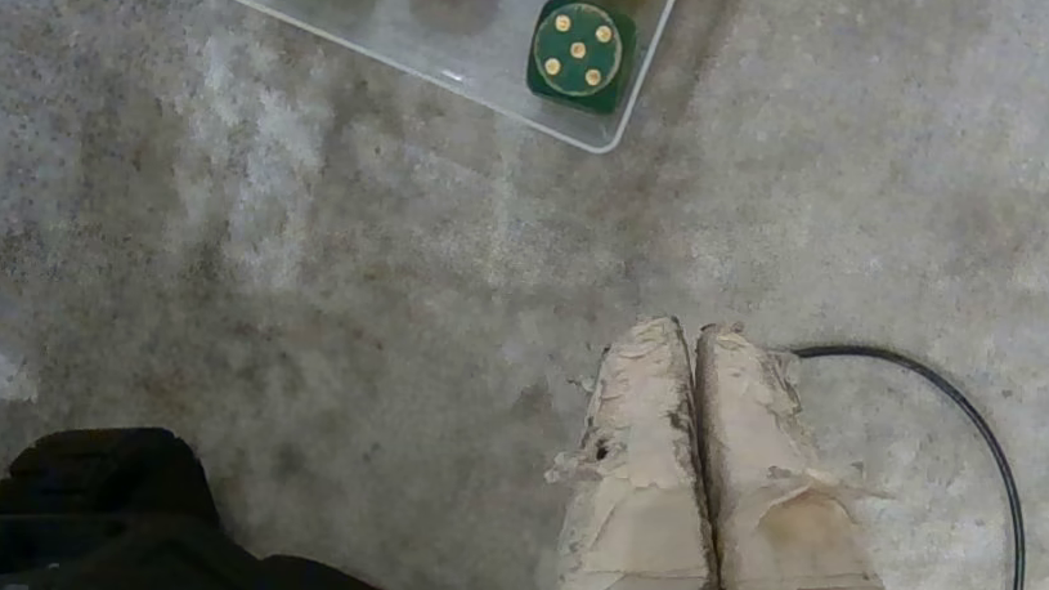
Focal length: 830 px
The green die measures 0.053 m across.
